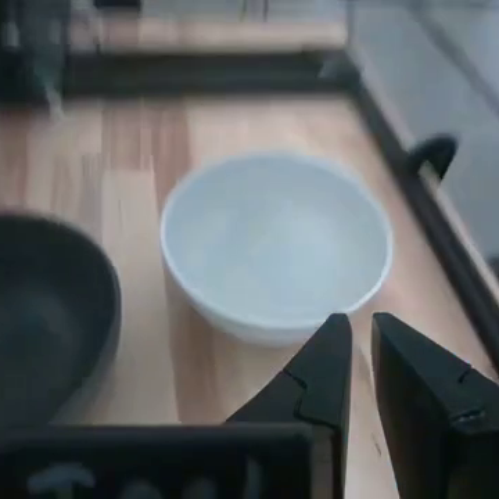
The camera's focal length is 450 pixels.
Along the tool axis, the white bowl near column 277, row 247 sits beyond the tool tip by 25.2 cm.
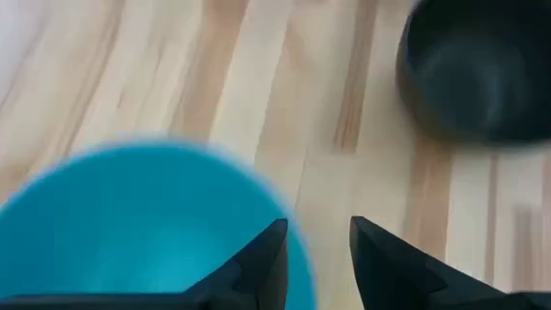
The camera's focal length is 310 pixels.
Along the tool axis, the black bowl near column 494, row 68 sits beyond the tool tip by 21.2 cm.
